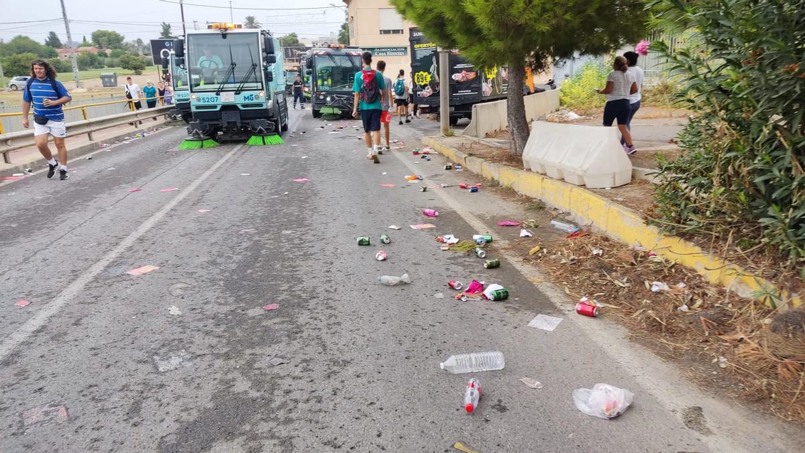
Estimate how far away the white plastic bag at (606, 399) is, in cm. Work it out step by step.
Edges: (572, 392), (630, 406)
Physical size: about 30.1 cm
Apparent size = sqrt((630 - 572)^2 + (406 - 392)^2) = 60 px
Focal length: about 550 px
Distance from the camera = focal length * physical size / apparent size = 550 * 30.1 / 60 = 275.9 cm
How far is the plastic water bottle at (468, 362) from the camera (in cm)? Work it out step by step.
Edges: (439, 366), (504, 360)
Physical size: about 38.5 cm
Apparent size = sqrt((504 - 439)^2 + (366 - 360)^2) = 65 px
Distance from the camera = focal length * physical size / apparent size = 550 * 38.5 / 65 = 325.8 cm
